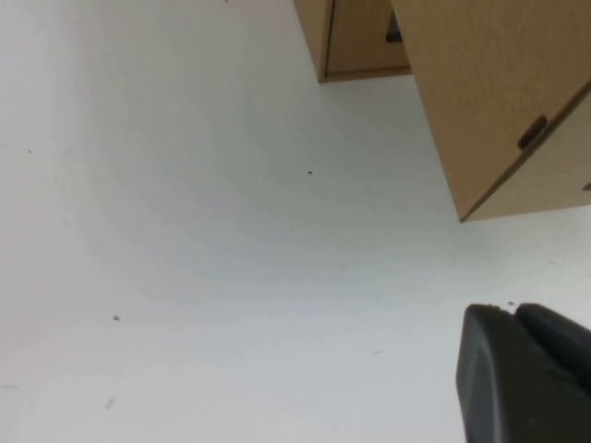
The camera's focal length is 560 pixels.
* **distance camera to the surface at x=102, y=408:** 329 mm
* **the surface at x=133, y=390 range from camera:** 335 mm
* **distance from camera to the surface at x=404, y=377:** 341 mm
